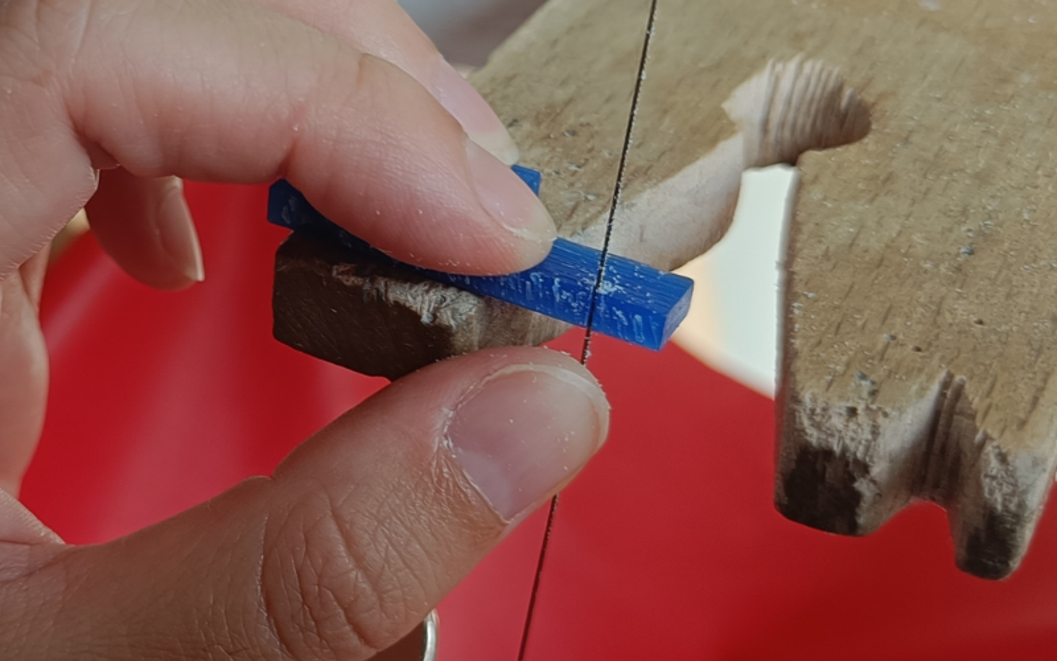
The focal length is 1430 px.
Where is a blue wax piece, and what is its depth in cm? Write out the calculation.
Pixel: (546, 282)
Edges: (268, 210), (685, 313)
Span in pixels = √((685 − 268)² + (313 − 210)²) = 430 px
True span ≈ 3.9 cm
Distance = focal length × true span ÷ span in pixels = 1430 × 3.9 ÷ 430 = 13.0 cm
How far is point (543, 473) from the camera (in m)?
0.13
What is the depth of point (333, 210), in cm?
13.5
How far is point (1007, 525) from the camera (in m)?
0.12
